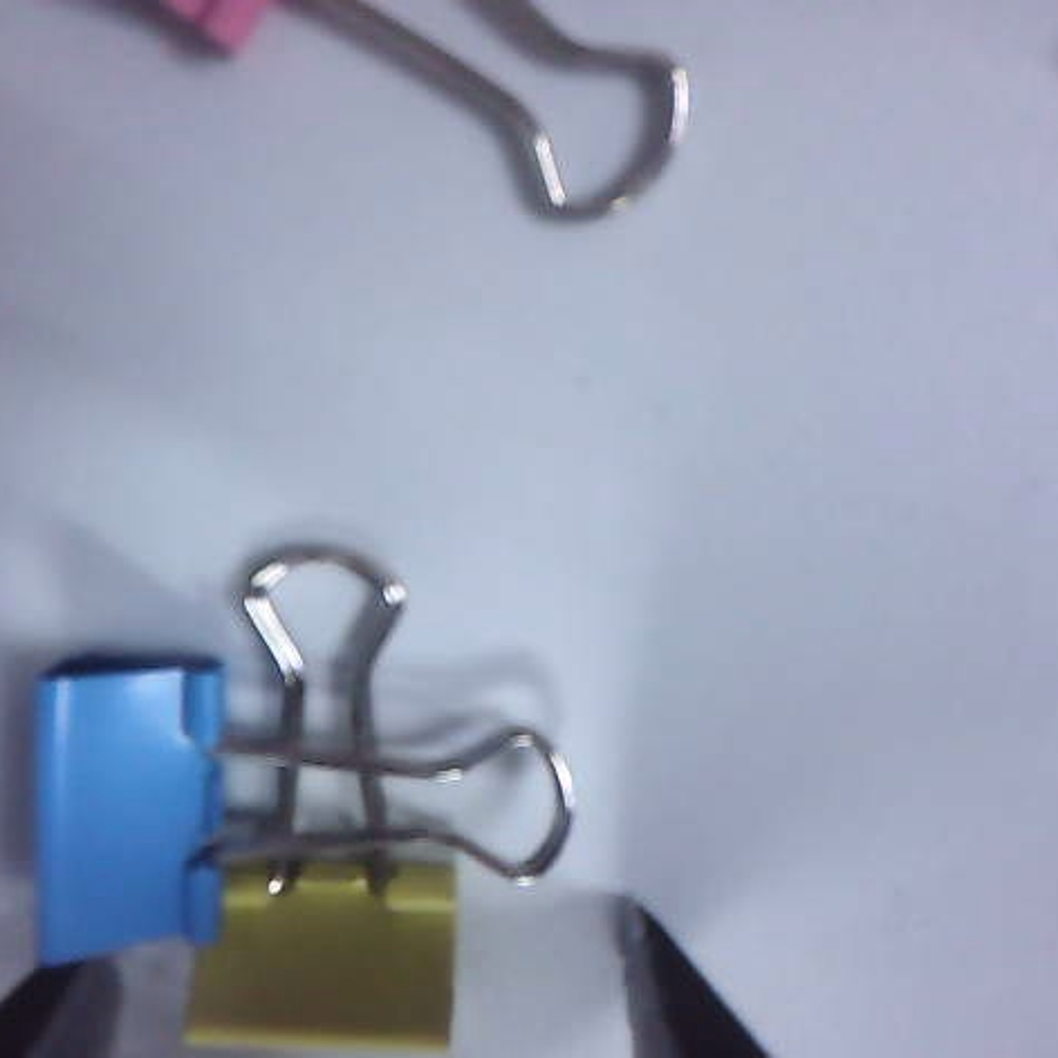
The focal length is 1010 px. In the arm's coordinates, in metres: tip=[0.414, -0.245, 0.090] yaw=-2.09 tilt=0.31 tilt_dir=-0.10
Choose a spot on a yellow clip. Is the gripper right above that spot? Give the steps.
Yellow clip: pixel (321, 962)
Where the gripper would land: (367, 944)
Error right in the picture ≈ -0.004 m
Error up in the picture ≈ -0.002 m
Picture right, in the arm's axes = (cos(yaw), sin(yaw)) = (cos(-2.09), sin(-2.09)) = (-0.496, -0.868)
Picture up, in the arm's axes = (-sin(yaw), cos(yaw)) = (0.868, -0.496)
Move = error right × picture right + error up × picture up = -0.004 × (-0.496, -0.868) + (-0.002) × (0.868, -0.496) = (0.000, 0.004) m
Target = tip + move = (0.414, -0.245) + (0.000, 0.004) = (0.414, -0.241) m
Length of the move = √(0.000² + 0.004²) = 0.004 m
Lined up (within 0.02 m)? 0.004 < 0.02, so yes
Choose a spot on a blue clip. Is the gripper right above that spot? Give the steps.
Blue clip: pixel (133, 808)
Where the gripper would land: (367, 944)
Error right in the picture ≈ -0.021 m
Error up in the picture ≈ 0.013 m
Picture right, in the arm's axes = (cos(yaw), sin(yaw)) = (cos(-2.09), sin(-2.09)) = (-0.496, -0.868)
Picture up, in the arm's axes = (-sin(yaw), cos(yaw)) = (0.868, -0.496)
Move = error right × picture right + error up × picture up = -0.021 × (-0.496, -0.868) + 0.013 × (0.868, -0.496) = (0.022, 0.012) m
Target = tip + move = (0.414, -0.245) + (0.022, 0.012) = (0.436, -0.233) m
Length of the move = √(0.022² + 0.012²) = 0.025 m
Lined up (within 0.02 m)? 0.025 ≥ 0.02, so no
